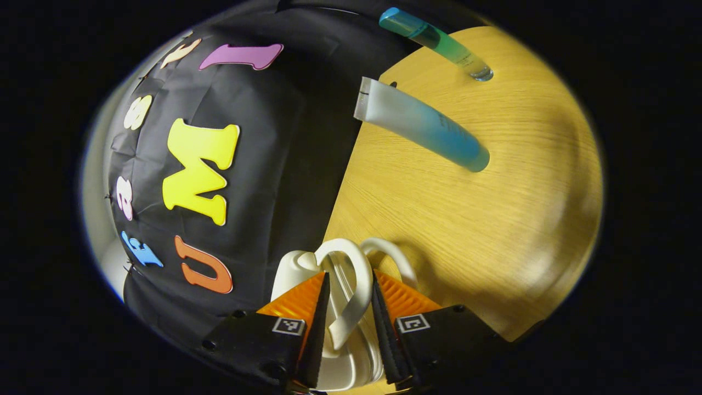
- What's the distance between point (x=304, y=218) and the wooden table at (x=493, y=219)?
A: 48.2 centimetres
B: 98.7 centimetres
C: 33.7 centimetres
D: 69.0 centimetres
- A
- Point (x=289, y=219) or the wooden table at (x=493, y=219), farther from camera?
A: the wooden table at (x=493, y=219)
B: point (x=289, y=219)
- B
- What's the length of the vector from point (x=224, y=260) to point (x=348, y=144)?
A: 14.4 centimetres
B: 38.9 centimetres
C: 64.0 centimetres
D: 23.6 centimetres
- C
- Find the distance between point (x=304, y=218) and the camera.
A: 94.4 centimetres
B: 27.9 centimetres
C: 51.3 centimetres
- C
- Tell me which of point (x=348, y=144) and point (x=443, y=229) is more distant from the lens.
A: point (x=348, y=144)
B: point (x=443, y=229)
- A
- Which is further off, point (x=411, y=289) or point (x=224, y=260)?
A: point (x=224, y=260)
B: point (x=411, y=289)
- A
